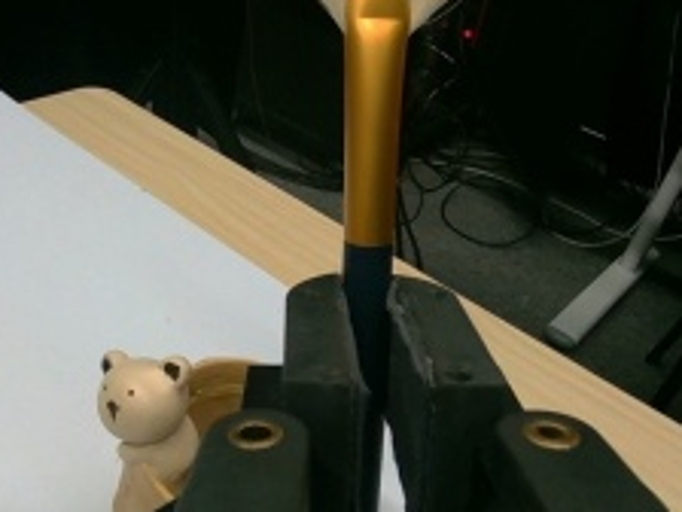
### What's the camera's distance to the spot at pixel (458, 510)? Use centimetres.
7.4

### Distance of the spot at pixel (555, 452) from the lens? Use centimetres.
6.4

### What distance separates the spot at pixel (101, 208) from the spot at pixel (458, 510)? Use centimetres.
39.5

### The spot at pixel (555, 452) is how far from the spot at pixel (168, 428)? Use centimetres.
15.0

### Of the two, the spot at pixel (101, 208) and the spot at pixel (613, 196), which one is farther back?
spot at pixel (613, 196)

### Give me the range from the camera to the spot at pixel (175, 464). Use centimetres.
19.4

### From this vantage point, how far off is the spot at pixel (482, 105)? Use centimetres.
198.1

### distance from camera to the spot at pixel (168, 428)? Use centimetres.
19.2

